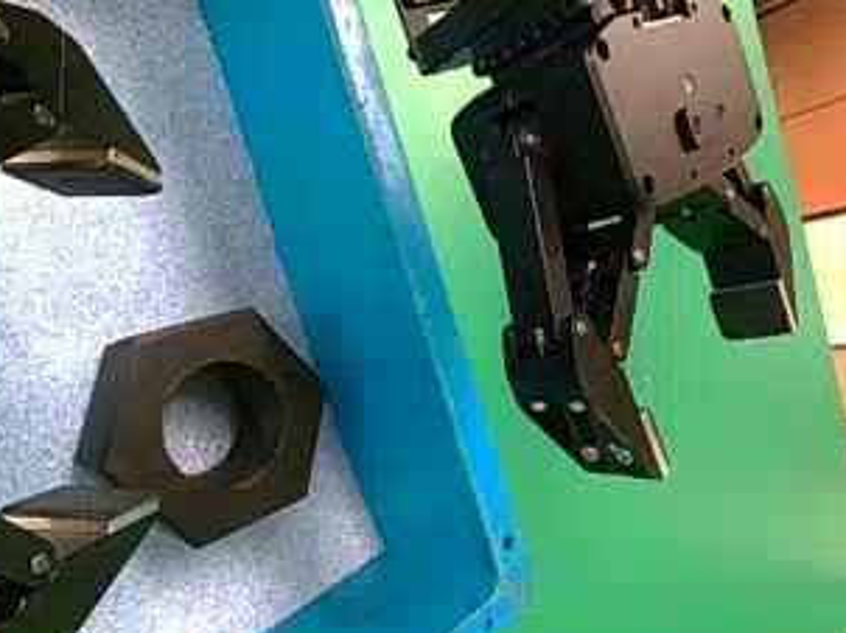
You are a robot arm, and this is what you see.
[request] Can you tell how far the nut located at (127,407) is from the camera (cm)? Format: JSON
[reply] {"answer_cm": 23}
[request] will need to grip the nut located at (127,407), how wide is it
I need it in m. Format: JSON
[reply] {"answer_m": 0.10}
